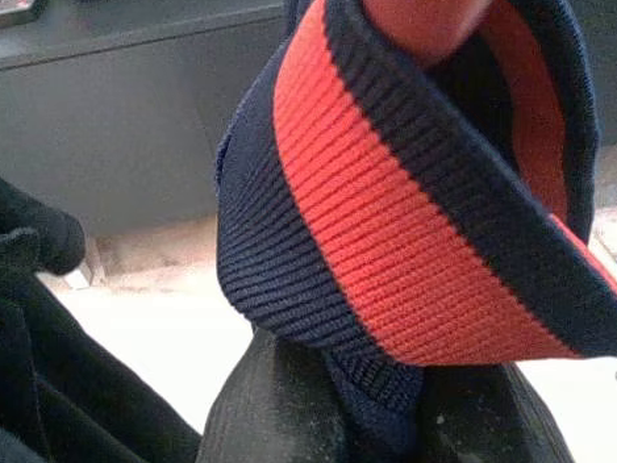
Relative to the camera, the point at column 347, row 259 sits at a depth of 5.5cm.
Between the point at column 34, row 23 and the point at column 279, row 87, the object deeper in the scene is the point at column 34, row 23.
Between the point at column 262, row 266 and the point at column 154, row 290, the object deeper in the scene is the point at column 154, row 290.
The point at column 132, row 267 lies at roughly 112.3cm from the camera.
The point at column 87, row 292 lies at roughly 109.0cm from the camera.
The distance from the point at column 262, row 266 to the point at column 87, row 292 is 112.8cm.
